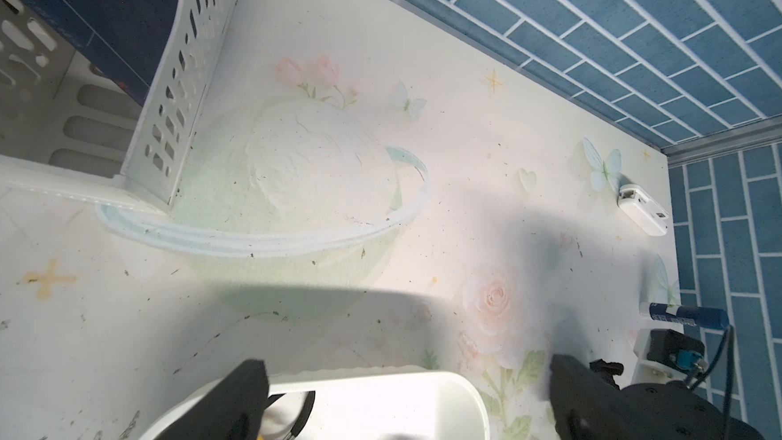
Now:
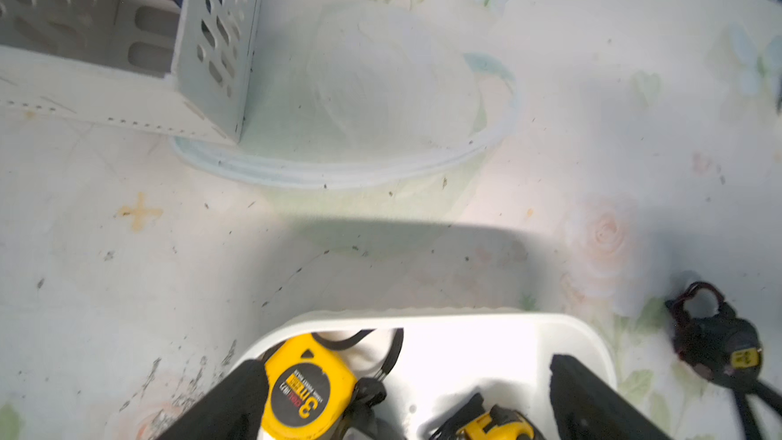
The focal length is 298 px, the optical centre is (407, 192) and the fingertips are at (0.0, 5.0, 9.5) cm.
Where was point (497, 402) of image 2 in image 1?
out of view
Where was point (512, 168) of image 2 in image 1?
[421, 242]
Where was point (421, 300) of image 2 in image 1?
[334, 361]
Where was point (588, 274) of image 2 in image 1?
[481, 332]
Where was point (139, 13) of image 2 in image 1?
[82, 90]
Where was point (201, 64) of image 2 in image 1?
[147, 159]
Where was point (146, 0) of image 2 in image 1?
[91, 79]
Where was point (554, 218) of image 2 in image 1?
[454, 284]
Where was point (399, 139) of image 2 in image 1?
[324, 214]
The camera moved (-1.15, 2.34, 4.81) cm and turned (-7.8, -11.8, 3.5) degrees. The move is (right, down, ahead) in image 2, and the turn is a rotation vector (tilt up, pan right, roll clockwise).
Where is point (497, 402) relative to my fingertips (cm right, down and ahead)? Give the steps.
Match in image 1: out of view, so can't triangulate
Estimated depth ≈ 24.6 cm
Right of the camera ≈ 7.5 cm
Down from the camera ≈ 16.2 cm
From the fingertips = (right, down, depth) - fingertips = (7.5, 16.2, 24.6) - (0.0, 5.0, 9.5) = (7.5, 11.2, 15.1) cm
Is that point where the fingertips would close? no
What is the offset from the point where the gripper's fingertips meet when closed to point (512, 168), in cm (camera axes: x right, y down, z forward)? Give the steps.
Match in image 1: (421, 242)
Lens distortion: small, but non-square pixels can throw off triangulation
Estimated depth ≈ 26.7 cm
Right of the camera ≈ 9.5 cm
Down from the camera ≈ -2.0 cm
From the fingertips = (right, down, depth) - fingertips = (9.5, -2.0, 26.7) - (0.0, 5.0, 9.5) = (9.5, -7.0, 17.2) cm
Is that point where the fingertips would close? no
